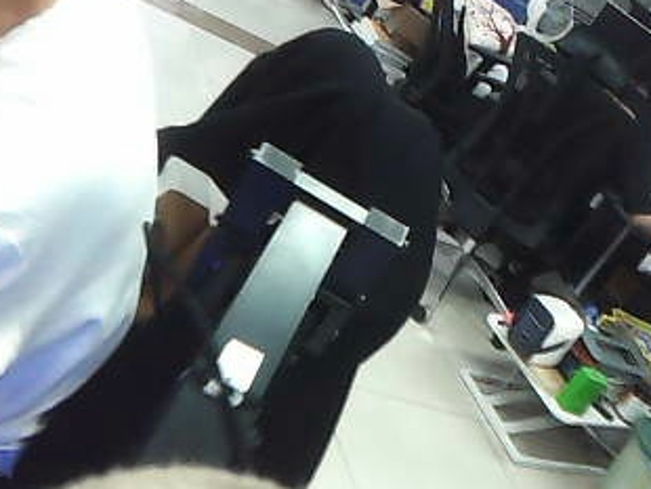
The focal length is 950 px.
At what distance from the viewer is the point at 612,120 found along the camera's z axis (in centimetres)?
339.1

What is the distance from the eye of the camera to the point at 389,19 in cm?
437.9

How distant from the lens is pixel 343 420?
8.533 ft

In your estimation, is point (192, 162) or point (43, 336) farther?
point (192, 162)

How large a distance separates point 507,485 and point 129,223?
210.9 centimetres

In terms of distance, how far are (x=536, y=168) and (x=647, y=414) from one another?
3.335 feet

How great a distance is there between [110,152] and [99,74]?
0.222ft

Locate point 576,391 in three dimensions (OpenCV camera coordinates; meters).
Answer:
(0.740, 0.435, 2.793)

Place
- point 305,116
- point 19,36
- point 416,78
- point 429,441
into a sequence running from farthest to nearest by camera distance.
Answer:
point 416,78, point 429,441, point 305,116, point 19,36

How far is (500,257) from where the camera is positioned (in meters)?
3.95

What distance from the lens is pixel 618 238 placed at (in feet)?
11.78

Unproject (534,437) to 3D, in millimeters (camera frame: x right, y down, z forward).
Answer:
(671, 621, 3060)

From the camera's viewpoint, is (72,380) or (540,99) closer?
(72,380)

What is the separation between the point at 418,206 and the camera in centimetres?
99.1

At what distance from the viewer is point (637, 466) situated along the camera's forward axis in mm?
2827

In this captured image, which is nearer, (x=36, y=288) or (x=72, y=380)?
(x=36, y=288)

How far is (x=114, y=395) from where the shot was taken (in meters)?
1.04

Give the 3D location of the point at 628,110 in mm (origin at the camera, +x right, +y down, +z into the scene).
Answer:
(1105, -489, 3368)

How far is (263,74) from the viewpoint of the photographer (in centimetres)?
109.9

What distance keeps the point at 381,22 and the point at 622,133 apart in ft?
4.97

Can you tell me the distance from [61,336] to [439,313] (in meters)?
2.63

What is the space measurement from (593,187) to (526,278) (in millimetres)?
553

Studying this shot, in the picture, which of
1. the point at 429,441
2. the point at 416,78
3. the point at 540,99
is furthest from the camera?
the point at 416,78
